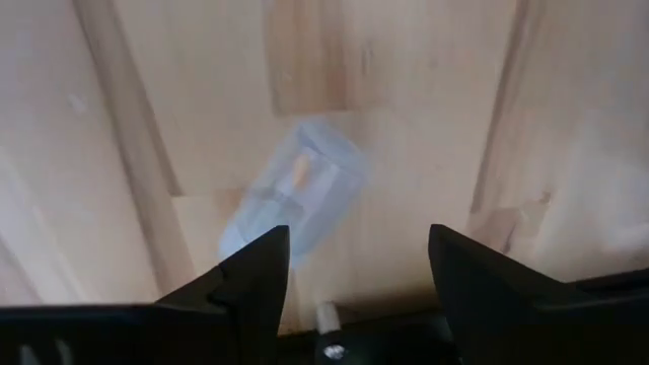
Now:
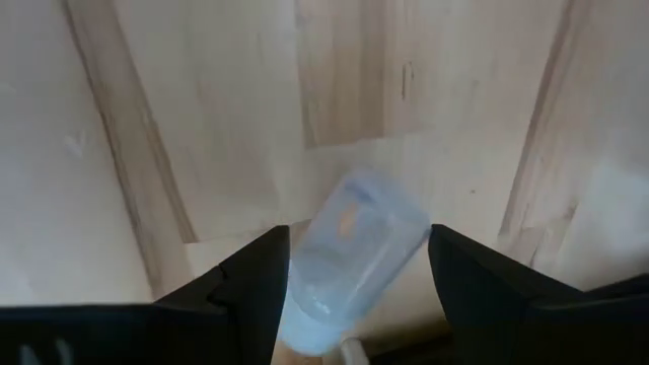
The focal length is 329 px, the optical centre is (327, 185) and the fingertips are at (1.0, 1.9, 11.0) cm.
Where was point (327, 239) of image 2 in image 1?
[289, 193]
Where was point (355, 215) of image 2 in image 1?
[319, 175]
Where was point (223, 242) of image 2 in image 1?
[205, 197]
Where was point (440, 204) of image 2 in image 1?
[406, 178]
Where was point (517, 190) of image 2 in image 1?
[487, 168]
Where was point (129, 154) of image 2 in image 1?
[123, 116]
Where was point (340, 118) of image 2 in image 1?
[304, 89]
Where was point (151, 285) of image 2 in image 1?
[143, 231]
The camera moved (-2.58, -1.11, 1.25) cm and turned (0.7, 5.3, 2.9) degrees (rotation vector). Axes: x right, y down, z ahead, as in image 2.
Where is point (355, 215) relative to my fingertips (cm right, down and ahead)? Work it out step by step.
In image 1: (319, 175)
Lens distortion: small
Corrected for the turn = (319, 175) rotated by (-0.7, -5.3, -2.9) degrees = (288, 180)
Disparity in x = 288 - 355 = -67 px
Pixels from centre = 288 - 327 = -39 px
Depth = (focal length · move right - pixels from centre · move ahead) / disparity = (329 · (-2.58) - (-39) · 1.25) / (-67) = (-848.82 - (-48.75)) / (-67) = -800.07 / (-67) = 11.9 cm
Right of the camera = (x - centre x) · depth / focal length = (355 - 327) · 11.9 / 329 = 1.0 cm
Down from the camera = (y - centre y) · depth / focal length = (215 - 185) · 11.9 / 329 = 1.1 cm
From the fingertips = (right, down, depth) - fingertips = (1.0, 1.1, 11.9) - (1.0, 1.9, 11.0) = (0.0, -0.8, 0.9) cm
If I closed now, would that point be between the fingertips? maybe
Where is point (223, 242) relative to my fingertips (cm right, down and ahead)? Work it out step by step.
In image 1: (205, 197)
Lens distortion: small
Corrected for the turn = (205, 197) rotated by (-0.7, -5.3, -2.9) degrees = (170, 209)
Disparity in x = 170 - 223 = -53 px
Pixels from centre = 170 - 327 = -157 px
Depth = (focal length · move right - pixels from centre · move ahead) / disparity = (329 · (-2.58) - (-157) · 1.25) / (-53) = (-848.82 - (-196.25)) / (-53) = -652.57 / (-53) = 12.3 cm
Right of the camera = (x - centre x) · depth / focal length = (223 - 327) · 12.3 / 329 = -3.9 cm
Down from the camera = (y - centre y) · depth / focal length = (242 - 185) · 12.3 / 329 = 2.1 cm
From the fingertips = (right, down, depth) - fingertips = (-3.9, 2.1, 12.3) - (1.0, 1.9, 11.0) = (-4.9, 0.2, 1.3) cm
If I closed now, would that point be between the fingertips? maybe
